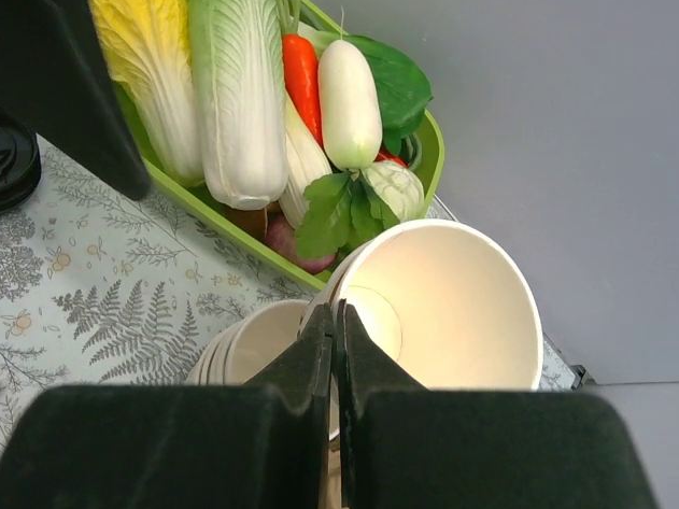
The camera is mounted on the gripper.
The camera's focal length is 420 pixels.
Question: Roughly how much farther back than the surface at (527, 297) is the surface at (462, 39)? In cm, please. Format: JSON
Answer: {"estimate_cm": 28.3}

Question: I'm checking: the surface at (154, 202) further than 100 cm from the camera? Format: JSON
Answer: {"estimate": false}

Question: the depth at the surface at (452, 28)? In cm, please. Format: JSON
Answer: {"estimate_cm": 44.8}

Question: Does the camera see the surface at (223, 173) at a greater distance than the surface at (557, 197)? Format: JSON
Answer: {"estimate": false}

Question: Please report the distance between the lens and the surface at (566, 334). In cm, please. Format: JSON
Answer: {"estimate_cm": 61.6}

Question: The surface at (462, 39) is how far from the surface at (452, 28)? In cm, please. Format: JSON
Answer: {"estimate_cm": 1.5}

Question: How far apart are the surface at (527, 297) and the surface at (566, 334) in real space, point to point? In cm, please. Format: JSON
Answer: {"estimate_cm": 53.0}

Question: What is the direct line distance between the surface at (154, 202) and the surface at (557, 197)? In cm, please. Format: JSON
Answer: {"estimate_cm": 44.8}

